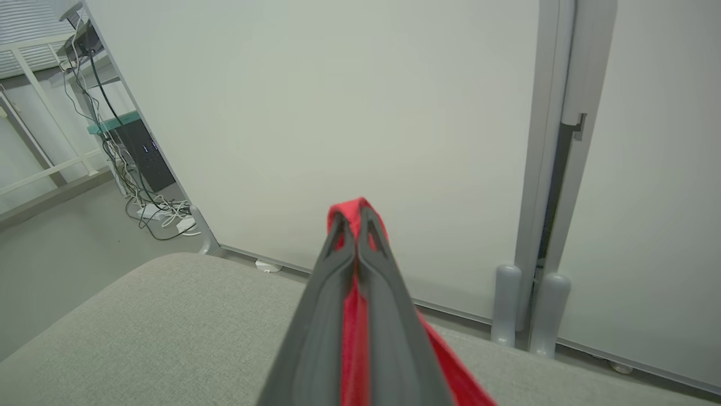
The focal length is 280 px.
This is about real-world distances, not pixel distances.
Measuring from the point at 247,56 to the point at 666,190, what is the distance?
647 millimetres

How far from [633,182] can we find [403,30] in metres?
0.337

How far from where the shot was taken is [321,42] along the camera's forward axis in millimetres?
419

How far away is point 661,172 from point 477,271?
290 millimetres

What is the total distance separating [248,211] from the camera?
0.796 metres

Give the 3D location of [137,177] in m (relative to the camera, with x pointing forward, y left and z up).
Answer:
(1.709, 1.405, 0.145)

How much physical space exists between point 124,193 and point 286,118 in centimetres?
190.8

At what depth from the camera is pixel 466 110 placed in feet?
1.221

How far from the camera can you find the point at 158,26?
0.569 m

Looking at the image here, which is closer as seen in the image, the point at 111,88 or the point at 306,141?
the point at 306,141

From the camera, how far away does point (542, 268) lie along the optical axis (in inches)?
17.31

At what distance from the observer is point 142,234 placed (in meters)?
1.384

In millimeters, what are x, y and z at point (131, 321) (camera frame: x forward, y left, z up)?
(357, 306, -162)

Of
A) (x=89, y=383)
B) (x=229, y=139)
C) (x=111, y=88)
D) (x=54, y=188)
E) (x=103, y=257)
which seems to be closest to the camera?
(x=89, y=383)

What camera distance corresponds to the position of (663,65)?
0.254 metres

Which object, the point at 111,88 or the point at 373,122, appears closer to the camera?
the point at 373,122

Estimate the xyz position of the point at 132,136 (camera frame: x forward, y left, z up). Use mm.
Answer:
(1649, 1392, 392)

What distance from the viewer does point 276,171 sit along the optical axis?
0.637 meters

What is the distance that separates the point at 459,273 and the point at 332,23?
473mm

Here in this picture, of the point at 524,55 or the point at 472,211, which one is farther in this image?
the point at 472,211

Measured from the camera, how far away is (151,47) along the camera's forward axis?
2.015ft

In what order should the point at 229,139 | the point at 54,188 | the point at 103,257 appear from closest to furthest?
1. the point at 229,139
2. the point at 103,257
3. the point at 54,188

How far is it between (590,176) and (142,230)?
180.1cm
